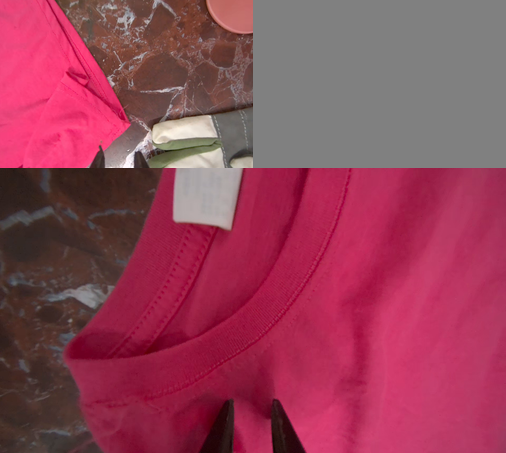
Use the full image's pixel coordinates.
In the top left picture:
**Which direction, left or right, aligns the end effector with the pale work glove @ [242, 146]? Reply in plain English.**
Horizontally, the pale work glove @ [242, 146] is offset from the gripper to the right.

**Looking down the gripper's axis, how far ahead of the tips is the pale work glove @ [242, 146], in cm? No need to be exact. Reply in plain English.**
The fingertips would draw even with the pale work glove @ [242, 146] after a forward move of 5 centimeters.

